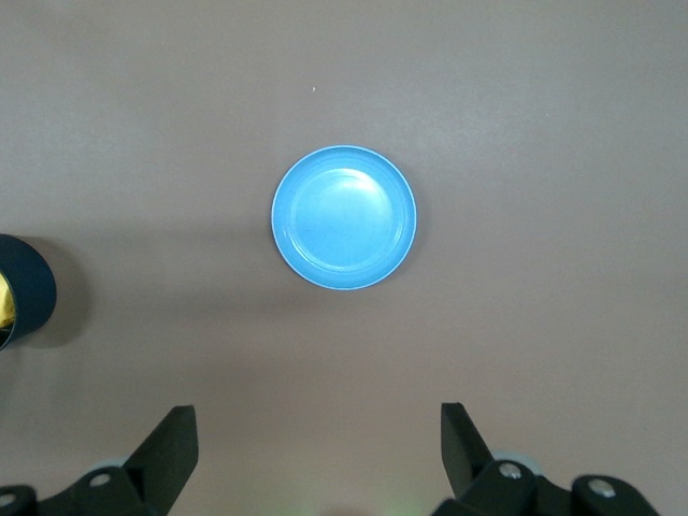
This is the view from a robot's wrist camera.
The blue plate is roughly 7.7 inches across.
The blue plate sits 22.7 inches from the camera.
